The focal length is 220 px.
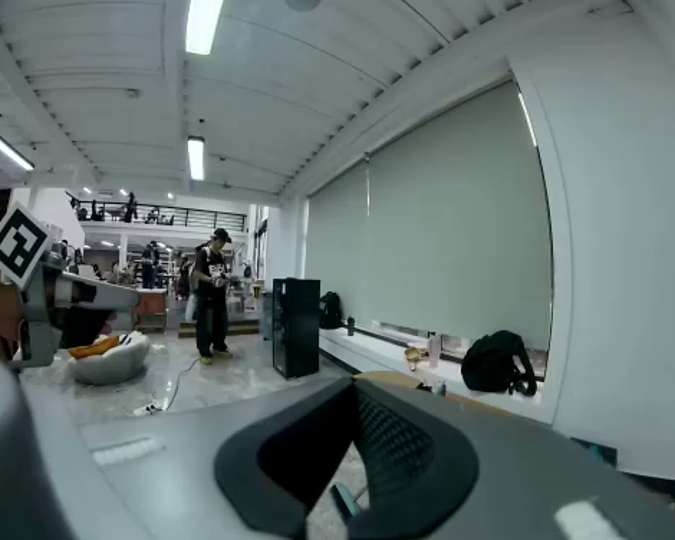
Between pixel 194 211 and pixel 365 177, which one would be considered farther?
pixel 194 211

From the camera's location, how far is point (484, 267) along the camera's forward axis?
1.296m

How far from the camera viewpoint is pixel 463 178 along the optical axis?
1.436 m

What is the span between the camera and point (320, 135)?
2612 mm

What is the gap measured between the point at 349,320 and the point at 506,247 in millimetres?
1779

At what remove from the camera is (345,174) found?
2.854 meters

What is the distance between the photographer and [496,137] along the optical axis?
1.184m

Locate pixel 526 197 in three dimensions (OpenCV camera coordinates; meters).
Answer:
(1.182, -0.471, 1.050)

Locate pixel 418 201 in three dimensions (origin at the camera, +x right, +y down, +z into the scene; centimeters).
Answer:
(71.5, -61.3, 180.3)

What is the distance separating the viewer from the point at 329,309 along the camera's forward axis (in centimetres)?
280.3

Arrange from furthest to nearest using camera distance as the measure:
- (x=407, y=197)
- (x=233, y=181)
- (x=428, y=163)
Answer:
(x=233, y=181)
(x=407, y=197)
(x=428, y=163)

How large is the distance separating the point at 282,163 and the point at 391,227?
2.308m

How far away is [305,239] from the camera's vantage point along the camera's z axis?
3871mm

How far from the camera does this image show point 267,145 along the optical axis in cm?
278.6

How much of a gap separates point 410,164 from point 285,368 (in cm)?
237.0

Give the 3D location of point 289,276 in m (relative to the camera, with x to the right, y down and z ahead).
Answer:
(-0.890, 0.117, 3.977)

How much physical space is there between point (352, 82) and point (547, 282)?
2305 millimetres

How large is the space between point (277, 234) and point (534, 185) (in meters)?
4.517

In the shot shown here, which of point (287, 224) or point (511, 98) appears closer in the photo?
point (511, 98)

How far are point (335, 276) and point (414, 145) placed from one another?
185.9cm

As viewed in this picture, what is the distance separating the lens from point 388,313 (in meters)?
2.079

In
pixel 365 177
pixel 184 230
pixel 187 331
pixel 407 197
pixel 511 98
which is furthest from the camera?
pixel 184 230

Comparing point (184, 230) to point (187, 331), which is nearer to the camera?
point (187, 331)
